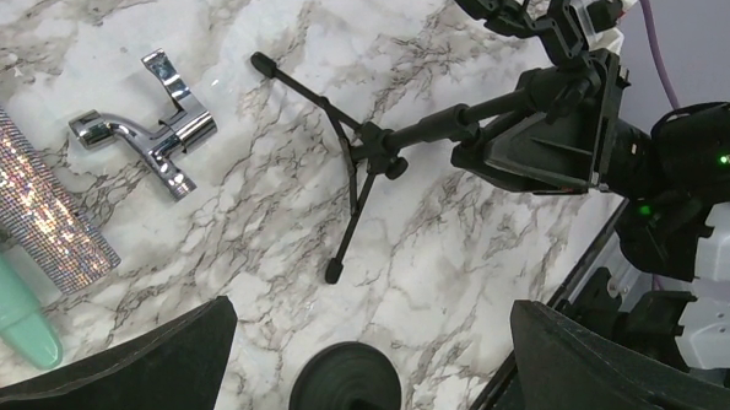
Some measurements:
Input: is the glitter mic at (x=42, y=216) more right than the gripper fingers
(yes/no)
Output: No
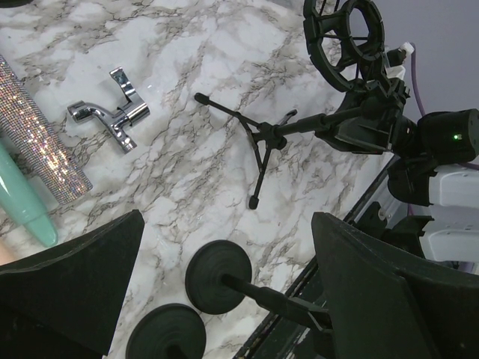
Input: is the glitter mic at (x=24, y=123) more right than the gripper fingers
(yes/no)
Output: No
